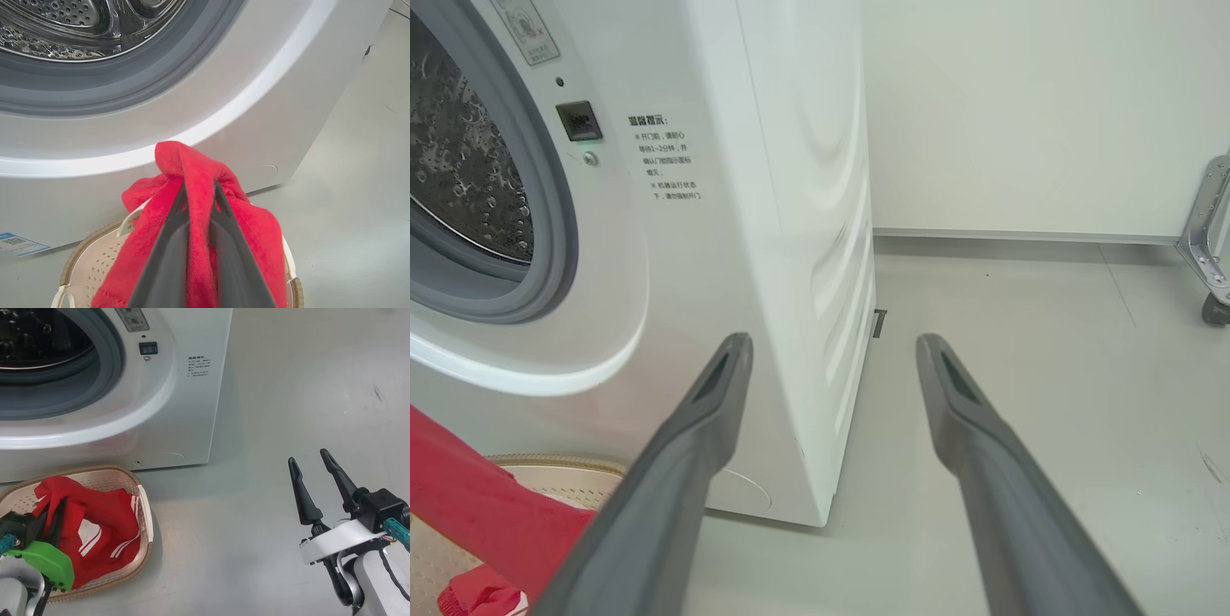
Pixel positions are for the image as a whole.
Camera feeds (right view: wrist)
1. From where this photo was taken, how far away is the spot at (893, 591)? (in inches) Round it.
The spot at (893, 591) sits about 17 in away.
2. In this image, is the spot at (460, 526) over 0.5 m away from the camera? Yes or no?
no
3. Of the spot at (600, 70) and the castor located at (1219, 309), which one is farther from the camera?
The farther one is the castor located at (1219, 309).
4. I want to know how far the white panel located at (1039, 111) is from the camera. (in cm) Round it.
Close to 72 cm.
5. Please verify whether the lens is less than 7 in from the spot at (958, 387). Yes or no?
yes
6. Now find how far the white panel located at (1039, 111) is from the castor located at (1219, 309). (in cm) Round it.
Looks like 44 cm.
